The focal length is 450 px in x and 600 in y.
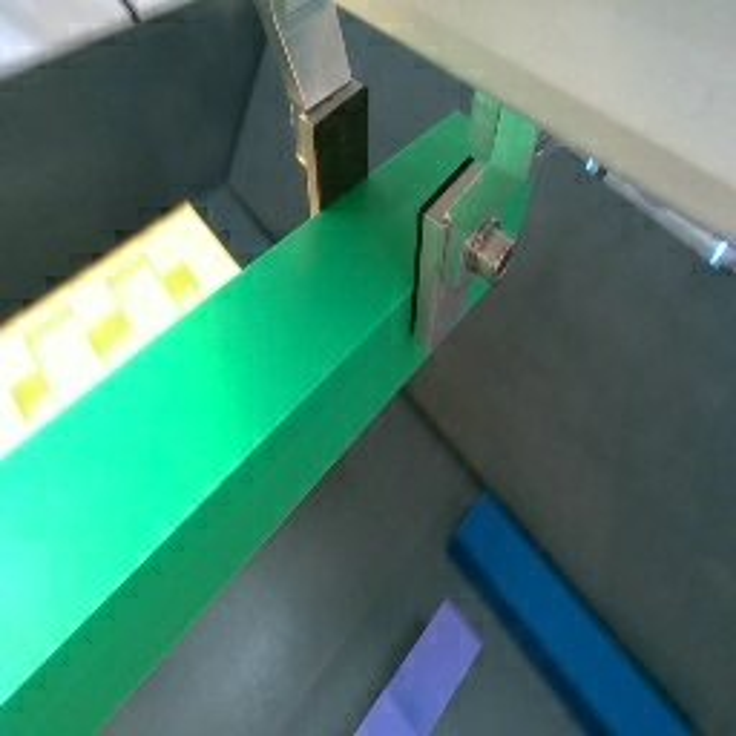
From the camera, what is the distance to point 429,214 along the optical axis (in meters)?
0.119

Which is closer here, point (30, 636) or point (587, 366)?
point (30, 636)

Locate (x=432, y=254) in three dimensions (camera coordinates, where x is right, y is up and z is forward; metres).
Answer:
(0.020, 0.023, 0.122)

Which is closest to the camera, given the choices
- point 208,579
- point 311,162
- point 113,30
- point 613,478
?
point 208,579

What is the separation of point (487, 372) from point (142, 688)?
32.2 cm

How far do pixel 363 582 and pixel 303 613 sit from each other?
0.166 feet

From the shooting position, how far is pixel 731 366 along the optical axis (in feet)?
0.992

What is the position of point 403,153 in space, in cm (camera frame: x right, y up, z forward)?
(1.7, 6.3, 17.6)

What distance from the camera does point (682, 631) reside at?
324mm

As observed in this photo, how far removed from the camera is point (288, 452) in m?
0.125

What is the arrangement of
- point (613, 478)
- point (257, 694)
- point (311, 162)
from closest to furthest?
point (311, 162) < point (257, 694) < point (613, 478)

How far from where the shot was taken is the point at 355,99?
5.82 inches

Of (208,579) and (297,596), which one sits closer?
(208,579)

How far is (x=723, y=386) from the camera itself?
0.305m

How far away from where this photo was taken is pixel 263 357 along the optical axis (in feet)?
0.414

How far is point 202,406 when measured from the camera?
118 millimetres

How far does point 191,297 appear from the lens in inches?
15.87

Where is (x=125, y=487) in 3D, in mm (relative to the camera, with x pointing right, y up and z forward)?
(-56, -21, 106)

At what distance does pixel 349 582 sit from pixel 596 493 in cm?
20.1

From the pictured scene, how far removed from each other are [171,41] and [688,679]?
2.002 ft

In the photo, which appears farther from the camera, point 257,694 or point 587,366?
point 587,366

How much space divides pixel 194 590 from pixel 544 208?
34.0cm

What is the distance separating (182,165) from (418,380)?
0.321 m
